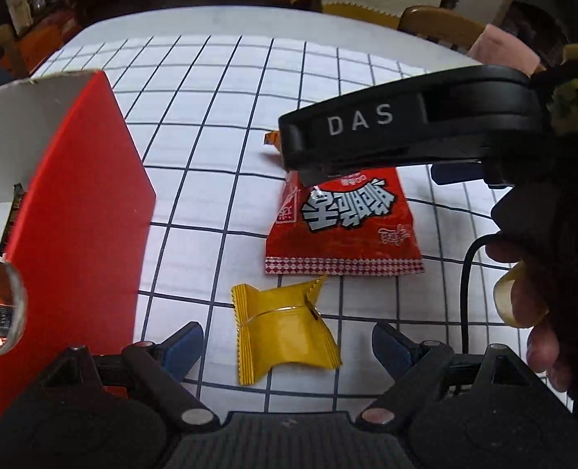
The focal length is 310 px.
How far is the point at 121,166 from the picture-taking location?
140mm

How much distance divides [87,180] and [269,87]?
21.0 cm

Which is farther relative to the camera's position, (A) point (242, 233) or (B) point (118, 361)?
(A) point (242, 233)

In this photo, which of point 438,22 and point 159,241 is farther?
point 438,22

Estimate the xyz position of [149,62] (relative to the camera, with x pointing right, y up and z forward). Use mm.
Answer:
(-154, 195, 282)

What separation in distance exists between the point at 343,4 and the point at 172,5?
55.52 inches

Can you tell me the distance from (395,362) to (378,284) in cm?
8.5

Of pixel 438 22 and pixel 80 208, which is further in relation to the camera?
pixel 438 22

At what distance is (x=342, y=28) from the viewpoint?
35.7cm

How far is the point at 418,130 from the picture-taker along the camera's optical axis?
74 mm

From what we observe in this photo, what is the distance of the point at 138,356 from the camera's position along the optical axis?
8.4 centimetres

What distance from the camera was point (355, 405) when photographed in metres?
0.16

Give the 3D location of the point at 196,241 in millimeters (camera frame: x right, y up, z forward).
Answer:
(-60, -4, 192)

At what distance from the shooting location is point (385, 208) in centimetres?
18.8

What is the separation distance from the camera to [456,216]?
0.744 ft

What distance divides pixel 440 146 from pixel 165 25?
1.376 ft

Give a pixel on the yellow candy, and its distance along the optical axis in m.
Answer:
(283,333), 0.164 m

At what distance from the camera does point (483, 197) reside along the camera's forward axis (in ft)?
0.80
